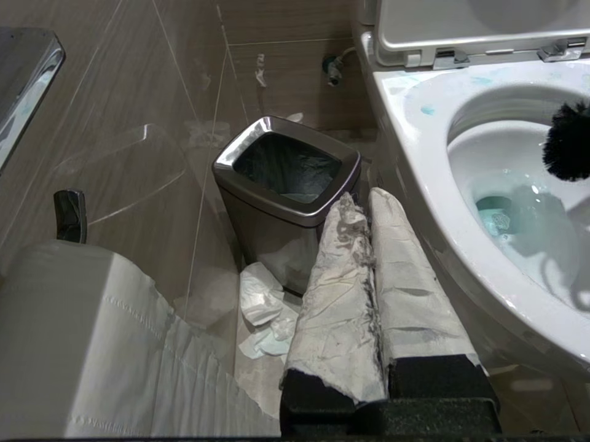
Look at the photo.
Relative to the camera, the spot at pixel (494, 314) sits at a depth of 41.2 centimetres.
Measured point to point, the spot at pixel (238, 110) and the toilet-paper roll near (85, 343) are 93.9 centimetres apart.
Given the spot at pixel (575, 51) and the toilet-paper roll near (85, 343), the farther one from the lens is the spot at pixel (575, 51).
The spot at pixel (338, 167) lies at roughly 72.4 centimetres from the camera.
In camera coordinates, the spot at pixel (238, 110) has a depth of 106.3 centimetres.
Relative to the camera, the spot at pixel (200, 228) sits at a depth of 68.5 centimetres.
